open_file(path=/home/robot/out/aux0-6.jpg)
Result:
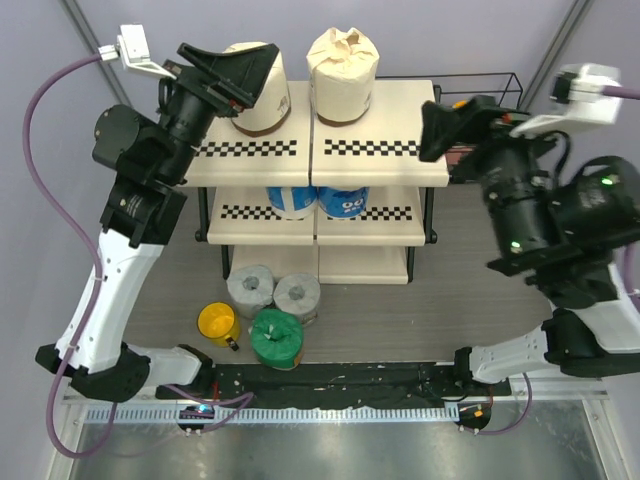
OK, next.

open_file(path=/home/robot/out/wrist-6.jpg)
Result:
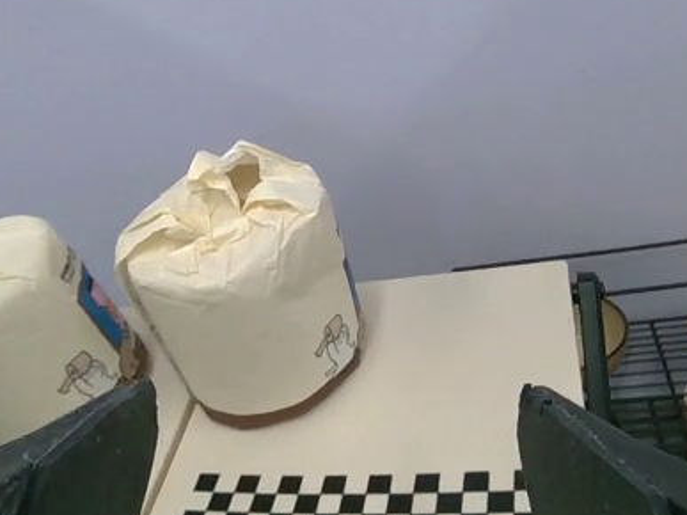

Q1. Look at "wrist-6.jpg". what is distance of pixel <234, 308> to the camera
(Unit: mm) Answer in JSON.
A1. {"estimate_mm": 331}

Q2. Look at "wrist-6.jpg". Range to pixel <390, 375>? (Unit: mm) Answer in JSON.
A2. {"estimate_mm": 400}

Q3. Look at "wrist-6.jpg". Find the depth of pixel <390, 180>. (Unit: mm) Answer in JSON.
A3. {"estimate_mm": 763}

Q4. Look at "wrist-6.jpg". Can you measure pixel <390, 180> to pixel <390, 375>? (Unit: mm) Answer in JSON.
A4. {"estimate_mm": 394}

